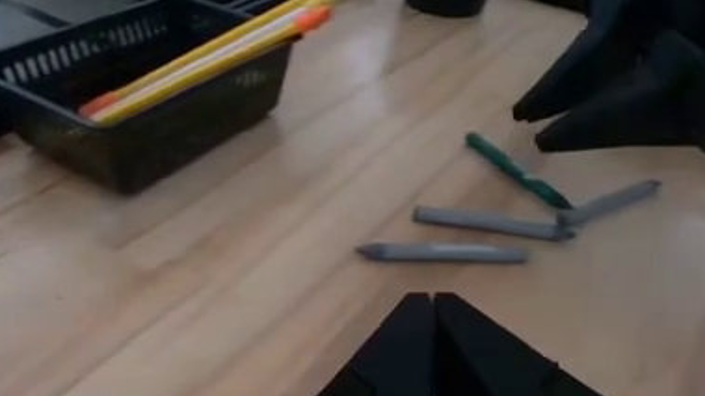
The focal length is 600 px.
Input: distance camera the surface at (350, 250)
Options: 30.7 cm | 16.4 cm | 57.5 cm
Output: 30.7 cm
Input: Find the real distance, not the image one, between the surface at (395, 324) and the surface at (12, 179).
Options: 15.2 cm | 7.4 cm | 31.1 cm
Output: 31.1 cm
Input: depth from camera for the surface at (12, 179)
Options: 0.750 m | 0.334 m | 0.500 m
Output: 0.334 m
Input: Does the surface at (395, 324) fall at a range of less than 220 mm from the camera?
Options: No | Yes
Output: Yes
